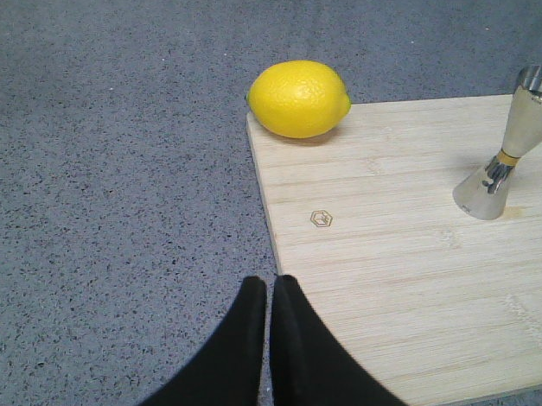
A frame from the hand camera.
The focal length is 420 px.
less depth (pixel (63, 104) vs pixel (221, 197)): pixel (221, 197)
pixel (216, 237) depth from viewpoint: 0.337 m
pixel (212, 218) camera depth: 0.349 m
depth reading for pixel (385, 68): 0.506 m
depth reading for pixel (502, 308): 0.297 m
depth of pixel (364, 327): 0.281 m
